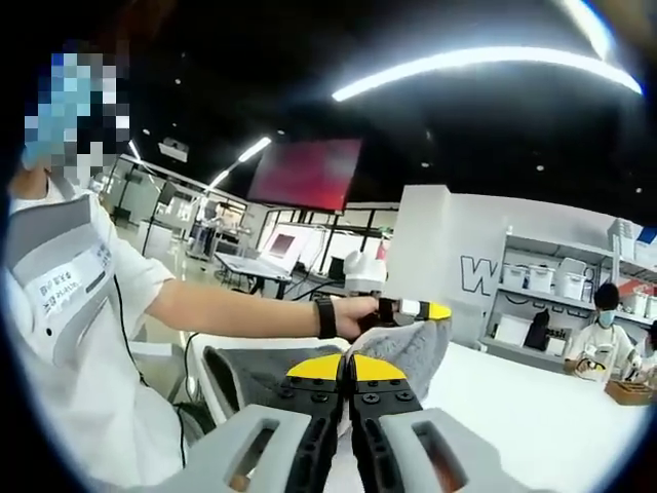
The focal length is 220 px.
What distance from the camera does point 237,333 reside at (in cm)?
29.3

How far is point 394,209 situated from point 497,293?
2.584 meters

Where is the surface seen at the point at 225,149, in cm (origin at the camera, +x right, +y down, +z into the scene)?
(-249.0, -229.9, 372.0)

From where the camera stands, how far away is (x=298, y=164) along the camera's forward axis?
3.106ft

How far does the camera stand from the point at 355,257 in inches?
14.47

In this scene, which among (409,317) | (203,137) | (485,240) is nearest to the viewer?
(409,317)

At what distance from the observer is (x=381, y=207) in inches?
172.52

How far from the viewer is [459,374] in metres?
0.547

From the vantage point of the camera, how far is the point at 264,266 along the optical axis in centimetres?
95.3

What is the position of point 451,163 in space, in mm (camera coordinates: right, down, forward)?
(1503, -1287, 2520)

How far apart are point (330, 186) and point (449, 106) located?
188.3 cm

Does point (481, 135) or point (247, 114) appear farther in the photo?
point (247, 114)

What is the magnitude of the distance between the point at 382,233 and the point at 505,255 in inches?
94.25

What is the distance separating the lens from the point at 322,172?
873 mm

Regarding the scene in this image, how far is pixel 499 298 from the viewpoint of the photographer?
2.166 m

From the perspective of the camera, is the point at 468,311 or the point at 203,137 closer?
the point at 468,311

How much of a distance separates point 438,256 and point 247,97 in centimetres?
342.1
